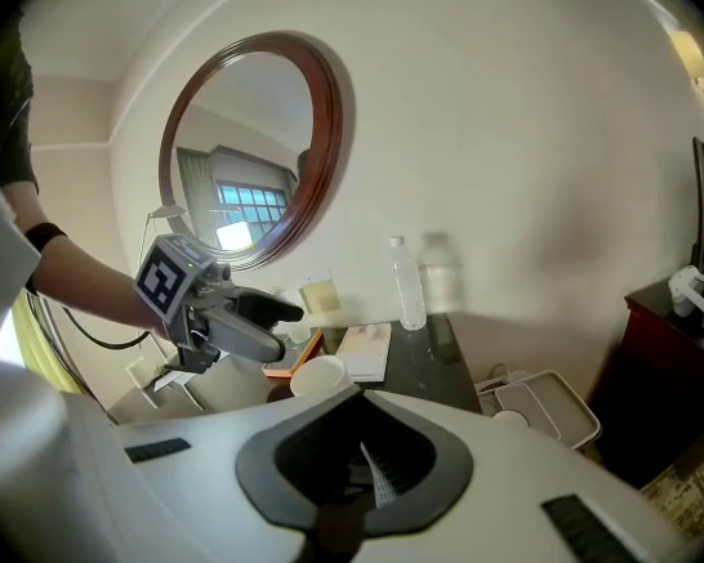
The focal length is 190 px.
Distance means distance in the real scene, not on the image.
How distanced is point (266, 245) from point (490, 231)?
593 millimetres

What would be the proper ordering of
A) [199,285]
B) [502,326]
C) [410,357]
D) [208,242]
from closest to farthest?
[199,285], [410,357], [502,326], [208,242]

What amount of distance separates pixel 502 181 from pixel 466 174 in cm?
9.1

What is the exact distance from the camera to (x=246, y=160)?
49.0cm

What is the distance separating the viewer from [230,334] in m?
0.161

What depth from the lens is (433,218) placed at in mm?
424

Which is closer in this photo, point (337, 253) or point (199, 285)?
point (199, 285)

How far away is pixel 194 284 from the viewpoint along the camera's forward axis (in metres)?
0.176

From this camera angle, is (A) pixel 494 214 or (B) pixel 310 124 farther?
(B) pixel 310 124

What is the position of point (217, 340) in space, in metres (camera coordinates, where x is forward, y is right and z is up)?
(0.164, -0.131, -0.056)

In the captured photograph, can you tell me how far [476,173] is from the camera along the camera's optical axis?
1.201 ft

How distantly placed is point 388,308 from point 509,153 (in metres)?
0.500

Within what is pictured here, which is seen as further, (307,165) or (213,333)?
(307,165)

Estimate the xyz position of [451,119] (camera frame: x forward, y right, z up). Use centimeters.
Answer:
(34.1, 22.3, 37.7)

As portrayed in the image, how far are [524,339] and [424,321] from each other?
0.344 meters

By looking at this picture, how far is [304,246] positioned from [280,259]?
0.095 meters

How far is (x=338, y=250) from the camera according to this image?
1.671 ft

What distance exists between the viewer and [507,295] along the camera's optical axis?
0.427 meters

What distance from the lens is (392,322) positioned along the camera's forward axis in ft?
1.643

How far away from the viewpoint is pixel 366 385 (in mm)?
322

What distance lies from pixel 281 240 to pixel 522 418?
691 millimetres

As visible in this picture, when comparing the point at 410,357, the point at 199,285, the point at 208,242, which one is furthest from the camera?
the point at 208,242

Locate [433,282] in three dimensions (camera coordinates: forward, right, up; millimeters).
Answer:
(468, 208, -2)
